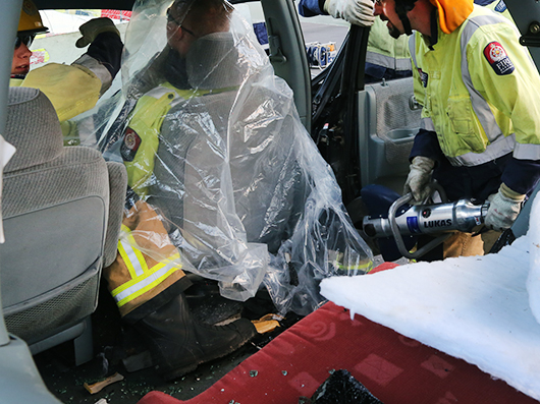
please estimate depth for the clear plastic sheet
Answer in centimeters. 218cm
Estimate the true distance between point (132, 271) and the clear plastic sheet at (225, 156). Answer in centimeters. 43cm
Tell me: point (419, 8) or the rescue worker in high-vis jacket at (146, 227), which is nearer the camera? the rescue worker in high-vis jacket at (146, 227)
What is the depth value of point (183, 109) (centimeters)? 214cm
